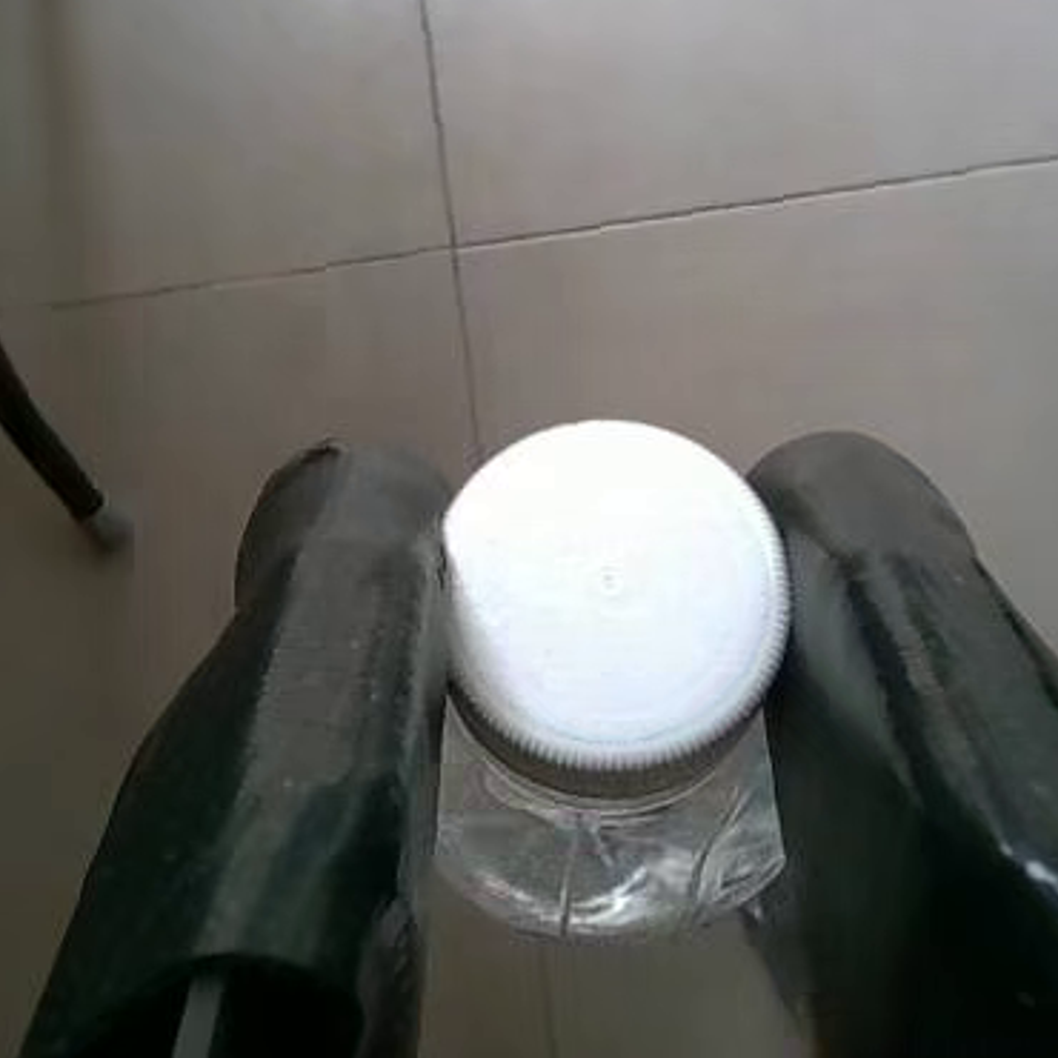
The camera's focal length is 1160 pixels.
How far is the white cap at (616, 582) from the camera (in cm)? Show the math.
Physical size ≈ 2.8 cm
Edges: (603, 420), (632, 770)
Size in pixels = √((632 - 603)² + (770 - 420)²) = 351 px
Distance = focal length · physical size / size in pixels = 1160 · 2.8 / 351 = 9.3 cm
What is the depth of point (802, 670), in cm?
8.0
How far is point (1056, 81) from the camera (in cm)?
65.7
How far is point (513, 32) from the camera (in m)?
0.698
